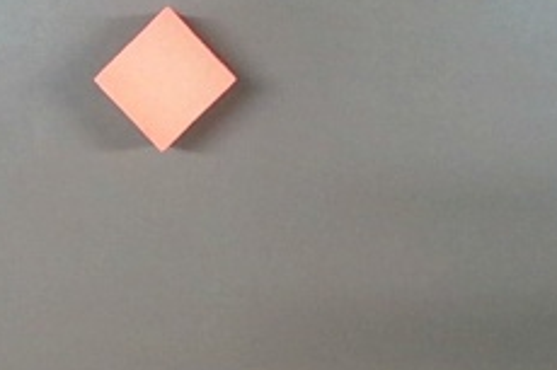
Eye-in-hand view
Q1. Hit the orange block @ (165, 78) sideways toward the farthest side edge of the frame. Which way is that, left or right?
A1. right

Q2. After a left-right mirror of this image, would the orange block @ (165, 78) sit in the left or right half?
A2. right

